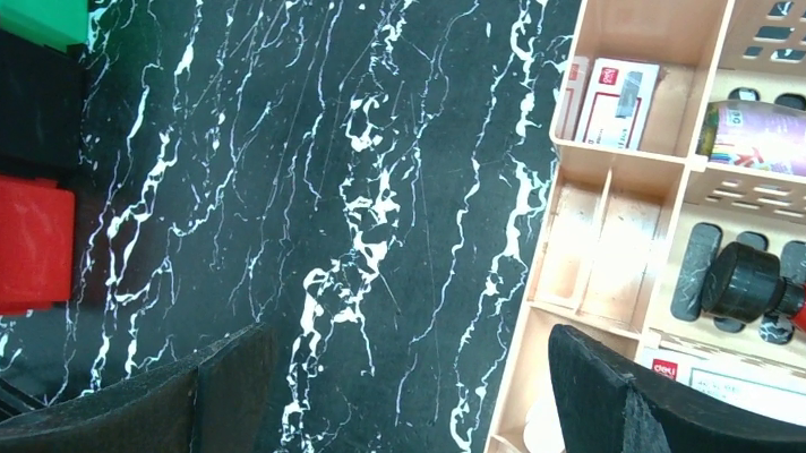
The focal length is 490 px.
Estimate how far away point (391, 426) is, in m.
0.35
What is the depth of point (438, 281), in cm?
34.1
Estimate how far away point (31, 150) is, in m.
0.42
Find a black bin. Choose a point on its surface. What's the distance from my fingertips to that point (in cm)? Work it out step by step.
Where the fingertips would meet: at (408, 335), depth ≈ 14.9 cm
Black bin: at (32, 87), depth ≈ 41.6 cm
Ahead = object depth − fingertip depth = 41.6 − 14.9 = 26.7 cm
Right of the fingertips ≈ -33.7 cm
Down from the fingertips ≈ -18.0 cm
Distance = √(ahead² + right² + down²) = √(26.7² + (-33.7)² + (-18.0)²) = 46.6 cm
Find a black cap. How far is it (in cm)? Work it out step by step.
Position in the image: (748, 291)
Edges: (743, 322), (766, 253)
Span in the image = √((766 − 743)² + (322 − 253)²) = 73 px
True span ≈ 3.6 cm
Depth = focal length × true span / span in the image = 490 × 3.6 / 73 = 24.2 cm
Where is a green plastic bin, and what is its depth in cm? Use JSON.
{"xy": [48, 22], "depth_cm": 41.8}
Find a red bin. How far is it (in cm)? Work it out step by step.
Position in the image: (11, 210)
Edges: (14, 178), (14, 313)
Span in the image = 313 − 178 = 135 px
True span ≈ 11.5 cm
Depth = focal length × true span / span in the image = 490 × 11.5 / 135 = 41.7 cm
